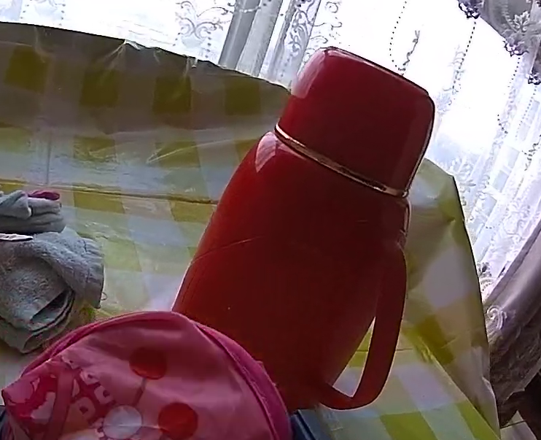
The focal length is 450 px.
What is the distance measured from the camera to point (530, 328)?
4.148 feet

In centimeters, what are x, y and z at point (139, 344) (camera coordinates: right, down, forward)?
(-3.0, 2.9, 9.8)

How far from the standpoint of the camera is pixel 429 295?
0.490 meters

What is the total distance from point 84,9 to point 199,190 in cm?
37.7

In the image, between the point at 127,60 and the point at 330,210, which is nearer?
the point at 330,210

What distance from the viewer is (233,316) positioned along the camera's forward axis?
265 mm

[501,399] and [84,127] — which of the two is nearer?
[84,127]

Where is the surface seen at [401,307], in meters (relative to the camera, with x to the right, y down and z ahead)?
(0.076, 0.046, 0.245)

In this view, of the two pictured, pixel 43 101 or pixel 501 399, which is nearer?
pixel 43 101

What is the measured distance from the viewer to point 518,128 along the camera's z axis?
1.074 metres

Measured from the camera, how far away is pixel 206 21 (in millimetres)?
754

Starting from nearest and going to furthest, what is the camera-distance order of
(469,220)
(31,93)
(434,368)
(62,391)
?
(62,391) < (434,368) < (31,93) < (469,220)

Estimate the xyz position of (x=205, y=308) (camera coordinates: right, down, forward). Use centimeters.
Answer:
(-4.1, 5.6, 27.8)

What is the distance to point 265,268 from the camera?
0.255m

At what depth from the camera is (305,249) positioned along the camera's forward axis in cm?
24.8

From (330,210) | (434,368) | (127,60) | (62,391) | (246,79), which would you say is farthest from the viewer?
(246,79)

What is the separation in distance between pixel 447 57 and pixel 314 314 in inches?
33.55

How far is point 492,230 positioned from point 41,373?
1381 millimetres

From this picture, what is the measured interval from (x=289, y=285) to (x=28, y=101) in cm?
47.6

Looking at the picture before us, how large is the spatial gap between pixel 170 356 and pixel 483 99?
1.102 meters

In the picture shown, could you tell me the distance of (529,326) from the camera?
49.75 inches

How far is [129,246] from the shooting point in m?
0.414

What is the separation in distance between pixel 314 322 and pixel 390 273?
53 millimetres
